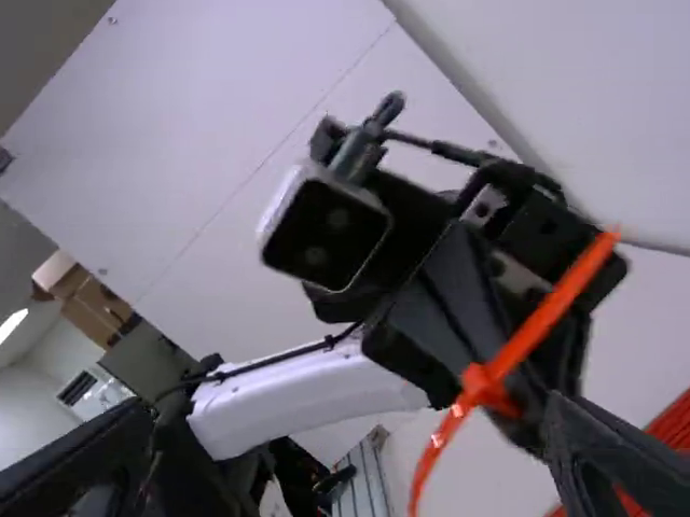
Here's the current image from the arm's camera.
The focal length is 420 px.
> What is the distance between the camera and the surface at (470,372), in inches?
~4.6 in
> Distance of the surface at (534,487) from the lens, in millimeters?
~84 mm
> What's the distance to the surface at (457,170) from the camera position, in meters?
~0.857 m
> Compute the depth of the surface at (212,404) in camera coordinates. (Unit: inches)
~12.4 in
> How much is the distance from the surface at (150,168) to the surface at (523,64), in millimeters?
~688 mm
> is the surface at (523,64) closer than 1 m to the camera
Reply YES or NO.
YES
